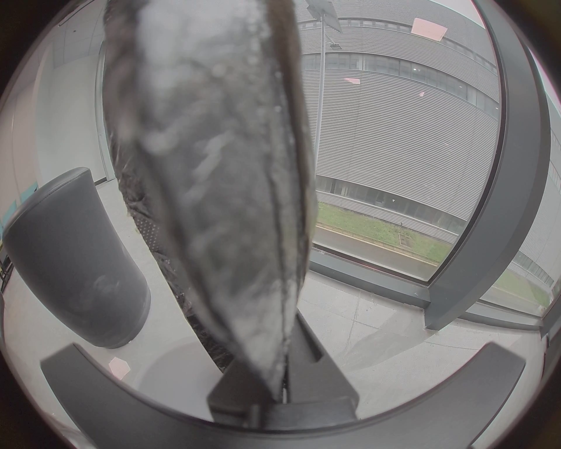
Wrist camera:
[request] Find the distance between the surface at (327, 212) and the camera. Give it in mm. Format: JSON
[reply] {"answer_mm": 502}
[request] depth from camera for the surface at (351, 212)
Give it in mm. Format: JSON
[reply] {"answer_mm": 455}
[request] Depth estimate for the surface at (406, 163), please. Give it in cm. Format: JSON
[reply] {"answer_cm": 31.1}
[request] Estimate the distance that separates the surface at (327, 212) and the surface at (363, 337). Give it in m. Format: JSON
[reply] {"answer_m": 0.405}
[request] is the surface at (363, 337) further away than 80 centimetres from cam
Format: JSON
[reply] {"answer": false}
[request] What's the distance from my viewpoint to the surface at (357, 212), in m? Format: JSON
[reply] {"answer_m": 0.447}
